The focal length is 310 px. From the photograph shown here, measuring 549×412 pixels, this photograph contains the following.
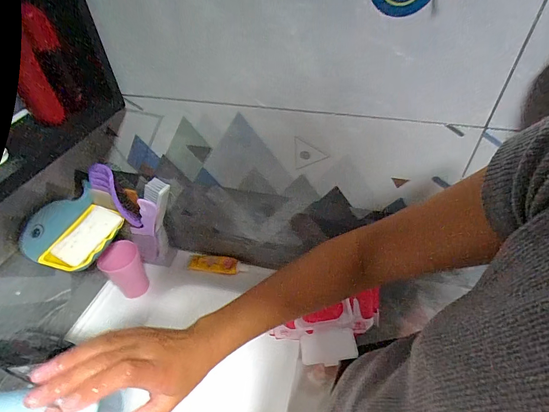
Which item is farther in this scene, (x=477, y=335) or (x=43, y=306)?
(x=43, y=306)

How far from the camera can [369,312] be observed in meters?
0.51

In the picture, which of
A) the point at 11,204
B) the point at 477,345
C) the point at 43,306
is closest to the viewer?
the point at 477,345

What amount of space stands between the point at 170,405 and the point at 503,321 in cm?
28.3

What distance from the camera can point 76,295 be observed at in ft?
1.80

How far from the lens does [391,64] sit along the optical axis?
32.9 centimetres

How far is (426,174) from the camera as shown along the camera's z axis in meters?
0.41

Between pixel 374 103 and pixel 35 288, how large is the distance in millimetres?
560

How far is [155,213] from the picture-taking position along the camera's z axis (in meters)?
0.53

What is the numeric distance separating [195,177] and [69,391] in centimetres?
35.3

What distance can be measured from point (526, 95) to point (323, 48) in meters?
0.21

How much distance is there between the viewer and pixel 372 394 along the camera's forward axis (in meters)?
0.31

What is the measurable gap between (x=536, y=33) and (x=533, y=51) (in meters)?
0.01

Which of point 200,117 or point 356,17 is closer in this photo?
point 356,17

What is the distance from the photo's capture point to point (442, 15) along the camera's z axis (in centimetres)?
29.0

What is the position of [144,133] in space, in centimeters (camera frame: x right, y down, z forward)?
(-20.7, -11.6, 49.7)

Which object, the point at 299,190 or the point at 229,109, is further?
the point at 299,190

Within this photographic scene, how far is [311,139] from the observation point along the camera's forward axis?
420 millimetres

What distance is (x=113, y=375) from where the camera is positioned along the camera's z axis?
9.36 inches

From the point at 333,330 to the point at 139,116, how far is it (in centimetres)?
45.5

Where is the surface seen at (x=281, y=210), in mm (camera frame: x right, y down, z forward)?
(11, 8, 529)

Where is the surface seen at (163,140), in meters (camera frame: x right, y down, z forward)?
(-0.176, -0.104, 0.495)

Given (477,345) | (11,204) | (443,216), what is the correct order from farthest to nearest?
(11,204)
(443,216)
(477,345)
